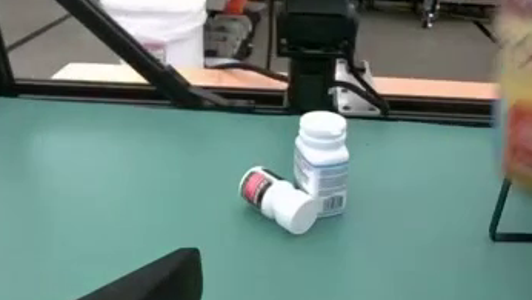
lateral delta fingertips to the white bottle located at (320, 150)
Give it in mm. Number only. Use signs: + is right. -20
In the direction the gripper is pointing, how far off is the white bottle located at (320, 150), in mm? Number only. 294
